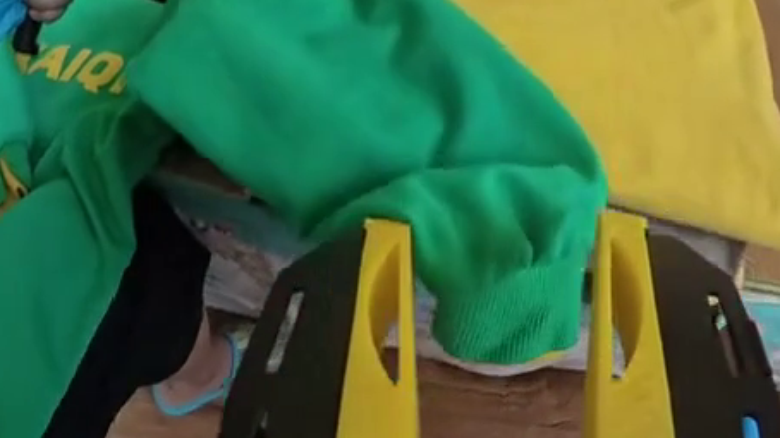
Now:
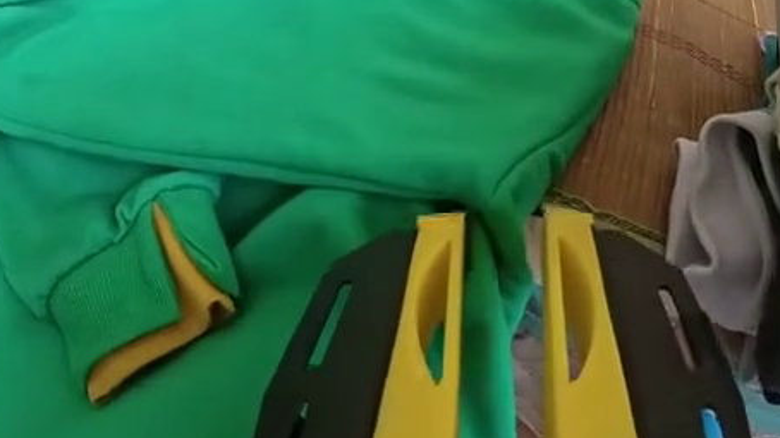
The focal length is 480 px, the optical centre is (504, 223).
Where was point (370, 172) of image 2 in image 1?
[89, 127]
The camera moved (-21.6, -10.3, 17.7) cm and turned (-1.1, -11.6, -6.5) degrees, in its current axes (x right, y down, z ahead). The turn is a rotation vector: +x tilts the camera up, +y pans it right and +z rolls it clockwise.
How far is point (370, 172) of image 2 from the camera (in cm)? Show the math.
Match in image 1: (89, 127)
Lens distortion: too large to triangulate
Depth by eye ≈ 20.3 cm
